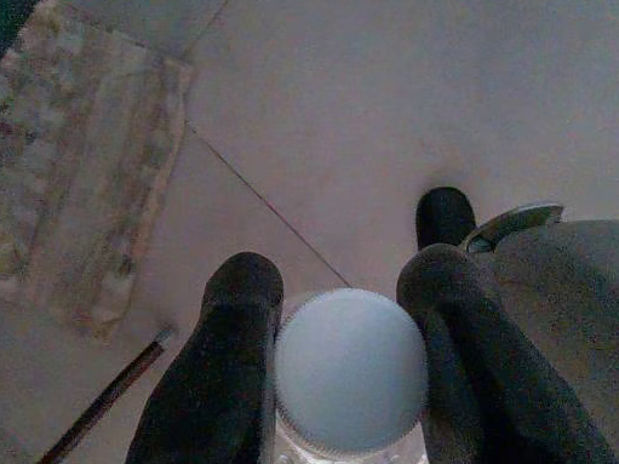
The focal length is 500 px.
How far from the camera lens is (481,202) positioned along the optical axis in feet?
1.878

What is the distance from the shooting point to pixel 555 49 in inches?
21.30

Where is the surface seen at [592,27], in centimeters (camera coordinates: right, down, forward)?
(30.4, -21.9, 53.2)

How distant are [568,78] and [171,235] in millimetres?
510

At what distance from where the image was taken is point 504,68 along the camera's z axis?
552 mm

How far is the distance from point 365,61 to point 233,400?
0.566 m

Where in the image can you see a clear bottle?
(347,417)

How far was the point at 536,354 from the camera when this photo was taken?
0.068 metres

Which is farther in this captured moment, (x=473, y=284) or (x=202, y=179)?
(x=202, y=179)

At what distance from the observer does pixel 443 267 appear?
3.56 inches

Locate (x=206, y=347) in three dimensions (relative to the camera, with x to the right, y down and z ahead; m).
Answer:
(-0.015, 0.017, 0.071)

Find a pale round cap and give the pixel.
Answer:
(349, 367)

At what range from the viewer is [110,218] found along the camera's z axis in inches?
25.93

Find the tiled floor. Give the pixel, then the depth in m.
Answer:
[403, 109], 0.577 m

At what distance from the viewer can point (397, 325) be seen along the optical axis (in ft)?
0.267

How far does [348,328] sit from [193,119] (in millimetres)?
587

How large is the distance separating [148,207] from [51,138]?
0.524ft

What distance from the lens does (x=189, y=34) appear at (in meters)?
0.613

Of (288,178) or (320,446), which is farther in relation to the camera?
(288,178)

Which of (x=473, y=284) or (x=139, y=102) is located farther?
(x=139, y=102)

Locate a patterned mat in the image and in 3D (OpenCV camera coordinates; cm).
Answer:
[63, 167], at (-32.6, -8.5, 65.9)
